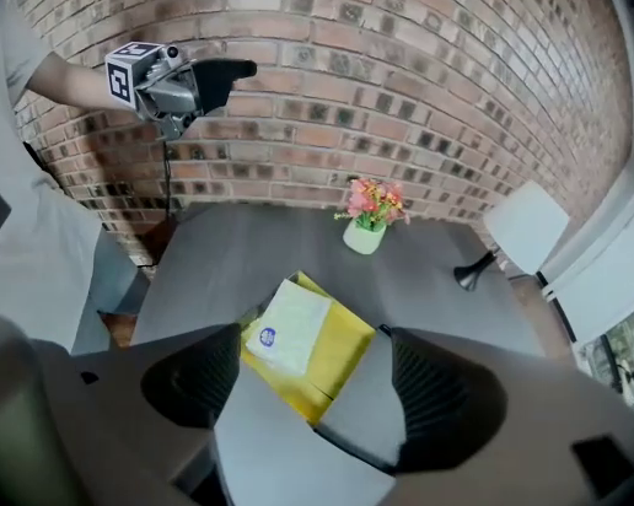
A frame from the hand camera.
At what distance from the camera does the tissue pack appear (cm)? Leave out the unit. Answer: 27.9
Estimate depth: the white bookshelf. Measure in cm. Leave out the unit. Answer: Not in the image.
